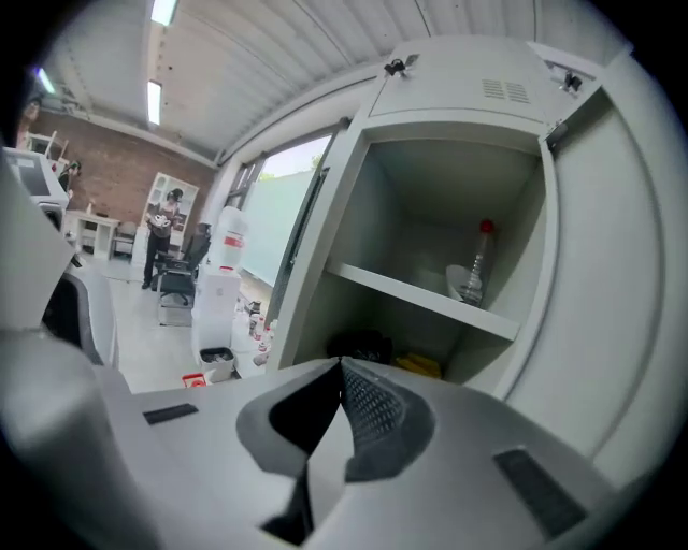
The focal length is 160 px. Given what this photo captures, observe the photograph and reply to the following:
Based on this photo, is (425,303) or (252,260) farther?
(252,260)

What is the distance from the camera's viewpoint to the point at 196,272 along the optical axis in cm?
141.8

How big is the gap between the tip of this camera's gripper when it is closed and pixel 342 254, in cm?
19.6

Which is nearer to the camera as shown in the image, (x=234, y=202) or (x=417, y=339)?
(x=417, y=339)

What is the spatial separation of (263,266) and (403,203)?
1.604 meters

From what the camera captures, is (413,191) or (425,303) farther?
(413,191)

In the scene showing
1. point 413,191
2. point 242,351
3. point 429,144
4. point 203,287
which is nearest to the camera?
point 429,144

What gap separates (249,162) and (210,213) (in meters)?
1.232

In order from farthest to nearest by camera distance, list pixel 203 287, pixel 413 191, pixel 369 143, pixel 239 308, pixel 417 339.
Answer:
pixel 239 308
pixel 203 287
pixel 417 339
pixel 413 191
pixel 369 143

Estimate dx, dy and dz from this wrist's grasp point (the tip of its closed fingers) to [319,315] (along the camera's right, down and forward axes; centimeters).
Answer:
(-3.6, 1.5, 17.0)

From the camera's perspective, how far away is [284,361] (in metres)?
0.227

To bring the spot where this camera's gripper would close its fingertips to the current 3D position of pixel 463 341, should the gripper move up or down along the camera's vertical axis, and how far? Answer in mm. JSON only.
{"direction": "down", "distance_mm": 109}

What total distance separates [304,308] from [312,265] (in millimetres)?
64

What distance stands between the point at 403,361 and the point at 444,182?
1.453ft

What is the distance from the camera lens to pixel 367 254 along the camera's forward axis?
345 millimetres

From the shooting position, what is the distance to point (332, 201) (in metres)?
0.210

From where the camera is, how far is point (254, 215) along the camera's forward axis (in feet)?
6.396

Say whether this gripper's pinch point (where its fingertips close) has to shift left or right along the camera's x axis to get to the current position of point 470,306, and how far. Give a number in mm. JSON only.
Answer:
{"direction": "right", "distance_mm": 149}

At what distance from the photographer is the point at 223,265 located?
104.1 centimetres

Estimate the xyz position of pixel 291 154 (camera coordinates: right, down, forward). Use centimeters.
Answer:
(-67.6, -157.4, 175.1)

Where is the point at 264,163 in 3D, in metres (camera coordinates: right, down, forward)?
(-1.269, -1.800, 2.143)

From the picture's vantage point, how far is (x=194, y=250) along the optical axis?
1563 millimetres

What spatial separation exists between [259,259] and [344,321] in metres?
1.689

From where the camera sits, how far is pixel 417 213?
1.436 feet

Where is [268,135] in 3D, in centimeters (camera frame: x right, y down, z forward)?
(-105.5, -194.7, 171.2)

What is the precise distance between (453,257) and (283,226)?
60.03 inches

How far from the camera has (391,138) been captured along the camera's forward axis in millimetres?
194
